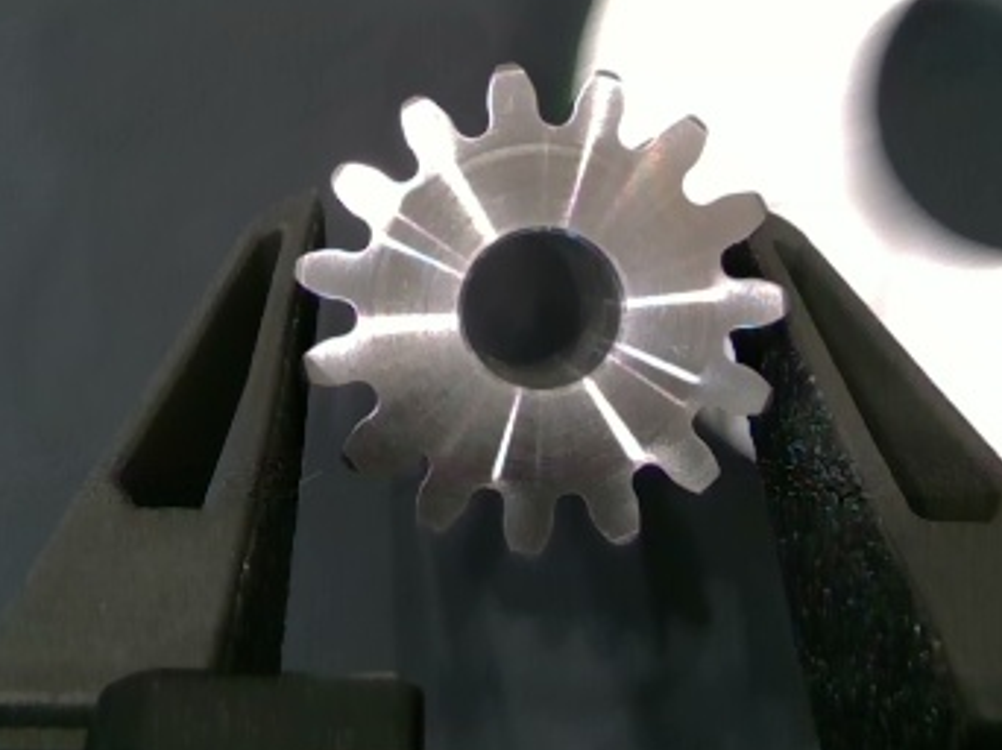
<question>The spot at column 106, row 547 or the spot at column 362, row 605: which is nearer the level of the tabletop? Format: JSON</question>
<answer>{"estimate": "spot at column 362, row 605"}</answer>
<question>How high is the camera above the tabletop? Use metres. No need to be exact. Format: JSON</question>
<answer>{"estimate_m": 0.18}</answer>
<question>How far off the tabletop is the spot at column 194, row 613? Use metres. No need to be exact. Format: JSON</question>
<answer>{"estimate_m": 0.11}</answer>
